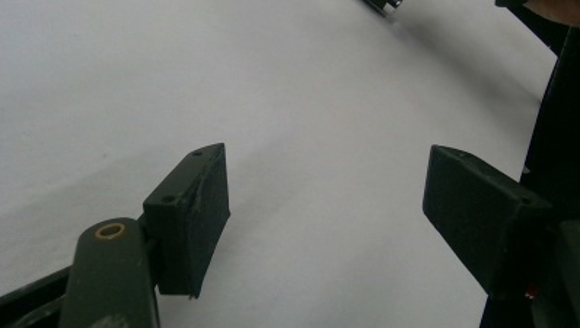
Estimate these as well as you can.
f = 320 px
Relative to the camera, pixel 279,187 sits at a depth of 160 millimetres.
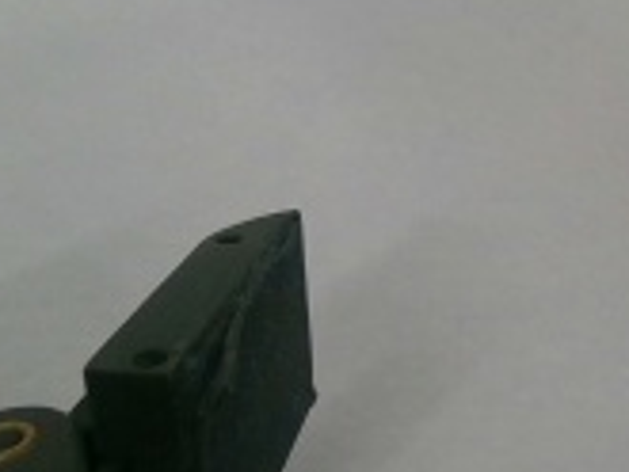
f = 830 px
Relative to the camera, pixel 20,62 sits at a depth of 170 millimetres.
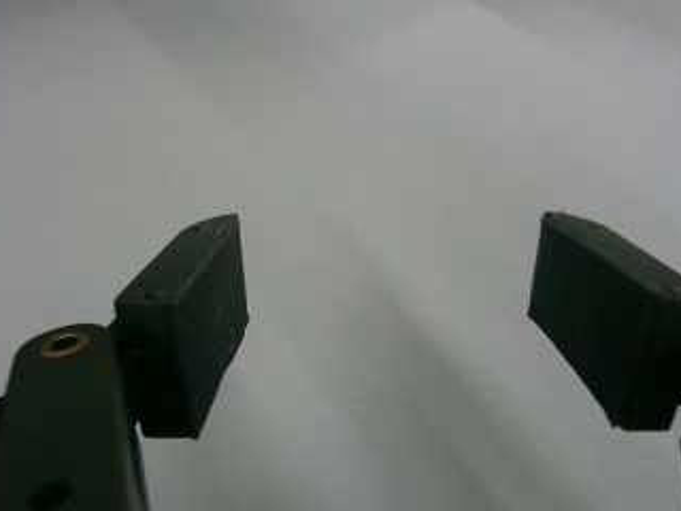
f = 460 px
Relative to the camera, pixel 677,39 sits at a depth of 210 millimetres.
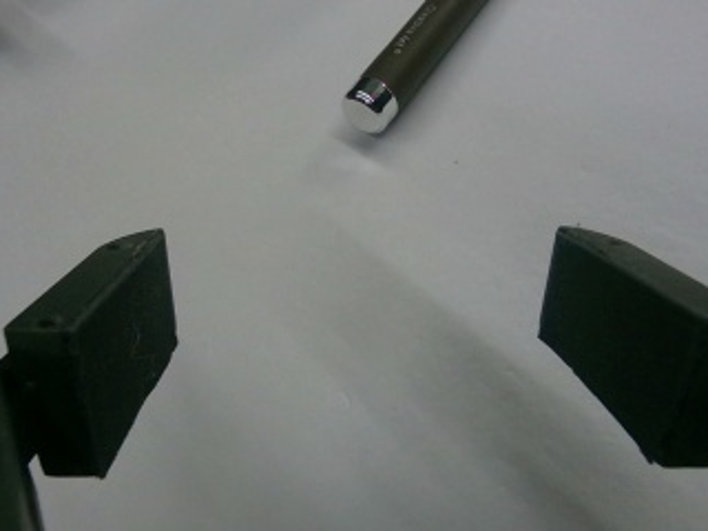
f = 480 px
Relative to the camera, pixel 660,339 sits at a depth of 75 millimetres.
